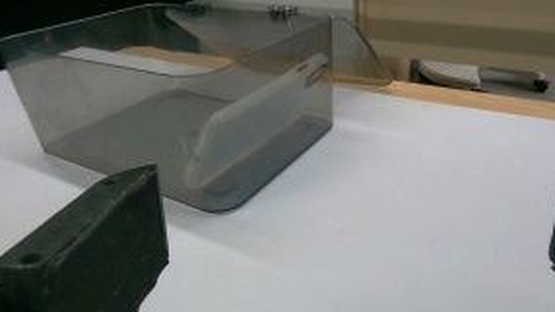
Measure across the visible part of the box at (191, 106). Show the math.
True size: about 25.3 cm
Edge pixels: (22, 100), (330, 112)
Size in pixels = sqrt((330 - 22)^2 + (112 - 100)^2) = 308 px
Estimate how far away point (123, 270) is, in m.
0.08
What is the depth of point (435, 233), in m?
0.26
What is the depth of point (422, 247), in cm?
24.6
